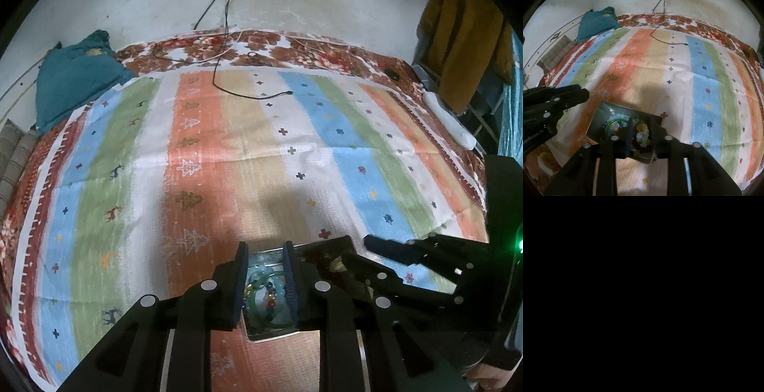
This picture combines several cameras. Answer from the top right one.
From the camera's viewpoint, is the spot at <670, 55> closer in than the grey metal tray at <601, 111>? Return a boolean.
false
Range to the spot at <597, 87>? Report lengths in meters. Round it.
0.28
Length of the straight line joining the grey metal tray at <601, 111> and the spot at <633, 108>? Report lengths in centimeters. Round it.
9
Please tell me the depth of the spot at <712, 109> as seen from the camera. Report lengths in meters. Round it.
0.22
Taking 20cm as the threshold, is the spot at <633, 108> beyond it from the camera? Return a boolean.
true
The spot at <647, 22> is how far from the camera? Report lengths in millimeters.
566
